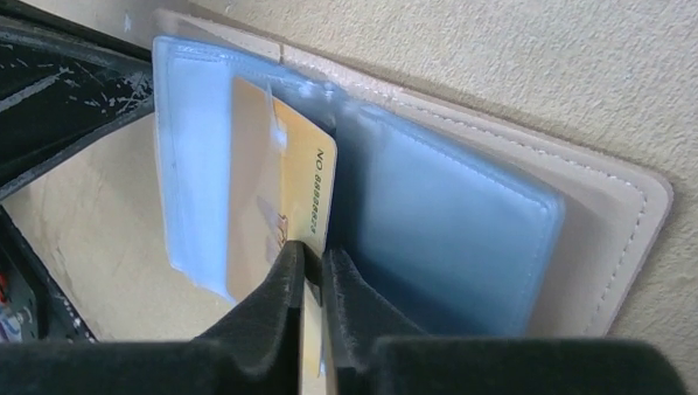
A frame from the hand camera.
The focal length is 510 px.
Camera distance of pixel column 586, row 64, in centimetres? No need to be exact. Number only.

10

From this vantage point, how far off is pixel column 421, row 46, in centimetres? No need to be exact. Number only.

12

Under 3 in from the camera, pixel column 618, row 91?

No.

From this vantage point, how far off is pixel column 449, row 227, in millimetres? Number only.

120

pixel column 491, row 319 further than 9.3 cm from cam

Yes.

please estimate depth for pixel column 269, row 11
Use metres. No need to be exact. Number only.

0.14

